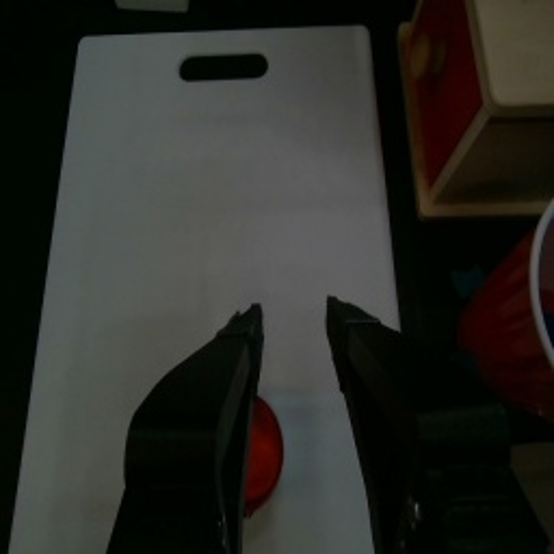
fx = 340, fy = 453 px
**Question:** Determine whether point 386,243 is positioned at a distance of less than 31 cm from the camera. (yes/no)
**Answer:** Yes

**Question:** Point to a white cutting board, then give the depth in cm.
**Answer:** 217,217, 25 cm

